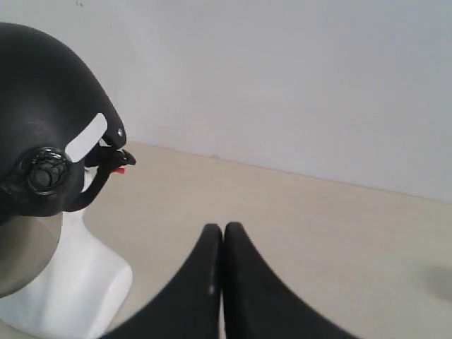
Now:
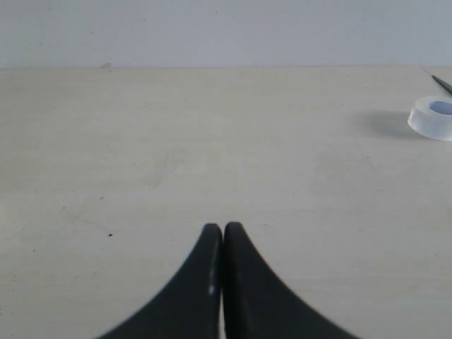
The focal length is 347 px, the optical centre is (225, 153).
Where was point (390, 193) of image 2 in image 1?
out of view
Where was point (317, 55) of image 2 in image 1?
[401, 184]
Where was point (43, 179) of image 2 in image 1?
[165, 274]
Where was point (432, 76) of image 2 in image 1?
out of view
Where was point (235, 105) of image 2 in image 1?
[315, 227]
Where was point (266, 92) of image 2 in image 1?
[345, 217]
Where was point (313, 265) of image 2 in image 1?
out of view
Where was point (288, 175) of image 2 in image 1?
[345, 320]
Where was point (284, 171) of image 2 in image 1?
[343, 314]
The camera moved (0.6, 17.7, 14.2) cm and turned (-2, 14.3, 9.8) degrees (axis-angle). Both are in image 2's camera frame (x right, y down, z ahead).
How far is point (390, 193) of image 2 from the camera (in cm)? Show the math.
Match in image 1: out of view, so can't triangulate
Depth: about 38.7 cm
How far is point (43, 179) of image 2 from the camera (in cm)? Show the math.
Match in image 1: (165, 274)
Lens distortion: small
Corrected for the turn = (165, 274) rotated by (2, -14.3, -9.8) degrees = (94, 285)
Parallax in y = 285 - 179 = 106 px
Pixels from centre = 285 - 153 = 132 px
Depth = (focal length * move down - pixels from centre * move ahead) / parallax = (347 * 17.7 - 132 * 14.2) / 106 = (6141.9 - 1874.4) / 106 = 4267.5 / 106 = 40.3 cm
